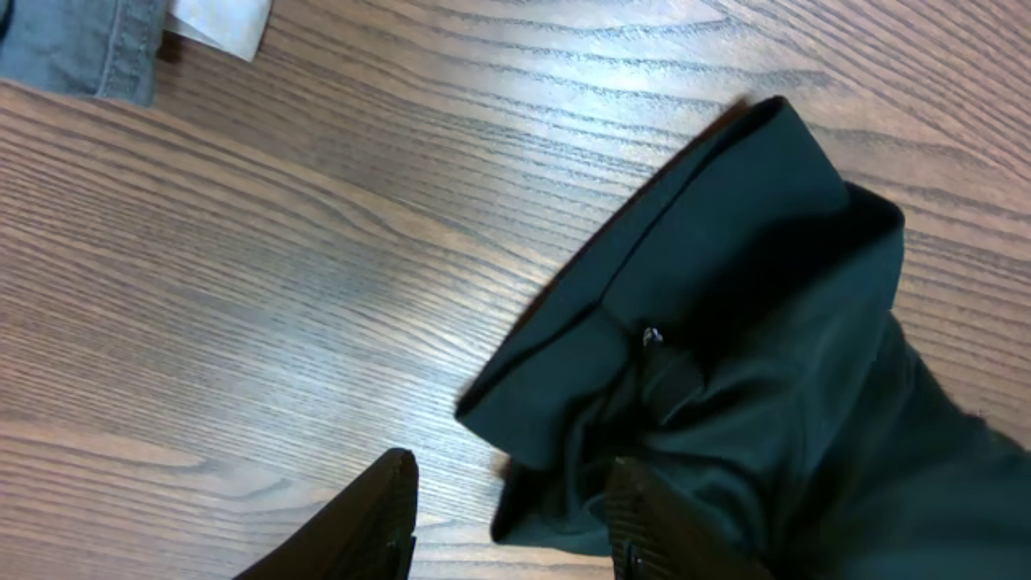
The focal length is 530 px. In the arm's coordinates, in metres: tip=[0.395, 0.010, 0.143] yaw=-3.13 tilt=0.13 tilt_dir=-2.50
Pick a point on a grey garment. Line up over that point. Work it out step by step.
Grey garment: pixel (81, 45)
Spot straight below the gripper: (479, 241)
Gap right in the picture: about -0.119 m
Gap up in the picture: about 0.075 m
Picture right, in the arm's axes = (cos(yaw), sin(yaw)) = (cos(-3.13), sin(-3.13)) = (-1.000, -0.012)
Picture up, in the arm's axes = (-sin(yaw), cos(yaw)) = (0.012, -1.000)
Move = gap right * picture right + gap up * picture up = -0.119 * (-1.000, -0.012) + 0.075 * (0.012, -1.000) = (0.120, -0.074) m
Target = tip + move = (0.395, 0.010) + (0.120, -0.074) = (0.515, -0.064) m
Length of the move = sqrt(0.120^2 + (-0.074)^2) = 0.141 m
Lined up before the move (within 0.02 m)? 0.141 >= 0.02, so no
